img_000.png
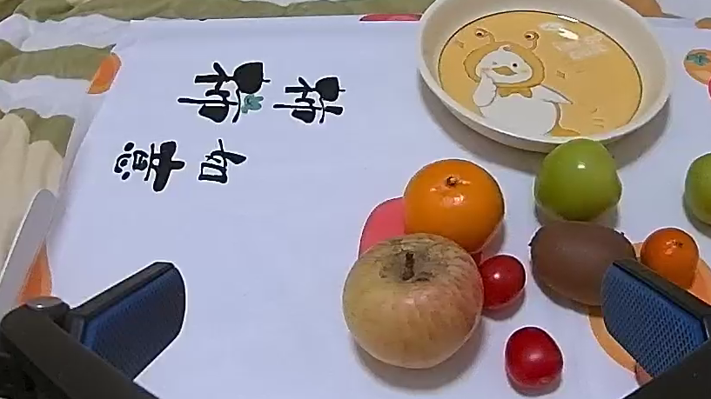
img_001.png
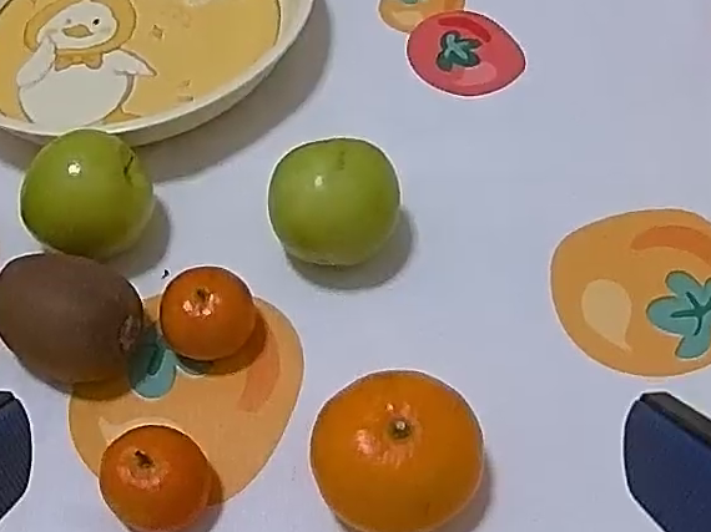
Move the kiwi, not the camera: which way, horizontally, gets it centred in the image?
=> Right.
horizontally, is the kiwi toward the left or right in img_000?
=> Right.
